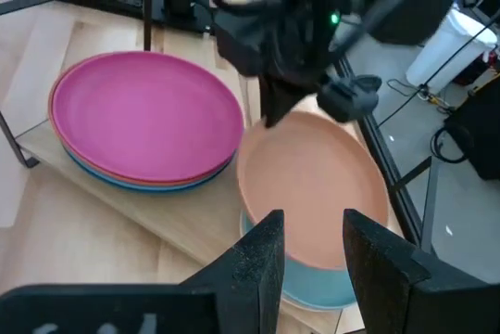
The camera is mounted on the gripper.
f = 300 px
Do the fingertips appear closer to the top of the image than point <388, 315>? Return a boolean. True
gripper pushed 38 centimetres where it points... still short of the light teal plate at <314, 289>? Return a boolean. False
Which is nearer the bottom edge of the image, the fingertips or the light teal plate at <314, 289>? The light teal plate at <314, 289>
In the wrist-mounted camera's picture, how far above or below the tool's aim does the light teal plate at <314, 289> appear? 18.2 centimetres down
